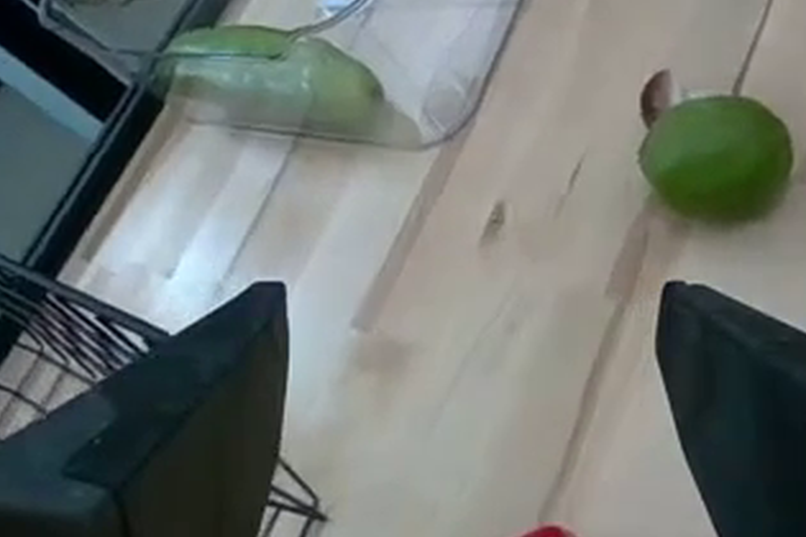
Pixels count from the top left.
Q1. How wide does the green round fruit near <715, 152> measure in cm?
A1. Around 5 centimetres

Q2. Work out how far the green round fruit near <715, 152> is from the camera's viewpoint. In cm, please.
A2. Around 29 centimetres

